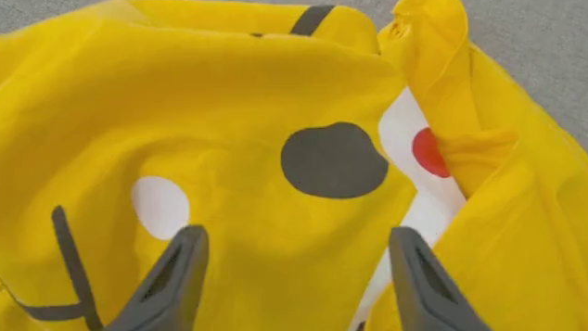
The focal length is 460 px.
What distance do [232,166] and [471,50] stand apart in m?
0.137

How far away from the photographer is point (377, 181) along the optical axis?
14.0 centimetres

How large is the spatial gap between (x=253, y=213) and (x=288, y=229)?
0.011 metres

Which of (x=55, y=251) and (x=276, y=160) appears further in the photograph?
(x=276, y=160)

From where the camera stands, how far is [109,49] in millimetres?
109

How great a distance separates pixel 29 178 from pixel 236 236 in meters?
0.052

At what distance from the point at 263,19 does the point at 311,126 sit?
0.144ft

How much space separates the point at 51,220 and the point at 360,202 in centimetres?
8.2

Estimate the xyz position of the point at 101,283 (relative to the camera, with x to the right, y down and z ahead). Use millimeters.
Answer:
(-49, 30, 116)

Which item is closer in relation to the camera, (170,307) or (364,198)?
(170,307)

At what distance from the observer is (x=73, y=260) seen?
0.367 ft

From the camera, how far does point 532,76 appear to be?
226 millimetres

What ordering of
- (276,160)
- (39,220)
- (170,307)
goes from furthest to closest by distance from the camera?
(276,160) → (39,220) → (170,307)

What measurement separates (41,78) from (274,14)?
80mm

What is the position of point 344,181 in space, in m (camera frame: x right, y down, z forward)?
(0.015, 0.005, 0.136)

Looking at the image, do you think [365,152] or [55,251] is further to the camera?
[365,152]

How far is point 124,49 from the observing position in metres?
0.111

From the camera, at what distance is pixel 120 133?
11.6 centimetres

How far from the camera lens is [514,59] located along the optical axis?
23.0cm

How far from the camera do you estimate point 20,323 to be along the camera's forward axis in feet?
0.433

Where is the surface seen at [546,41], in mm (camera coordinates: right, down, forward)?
(132, -65, 239)

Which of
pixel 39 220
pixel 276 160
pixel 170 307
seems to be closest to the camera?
pixel 170 307

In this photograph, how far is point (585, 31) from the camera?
0.803 feet
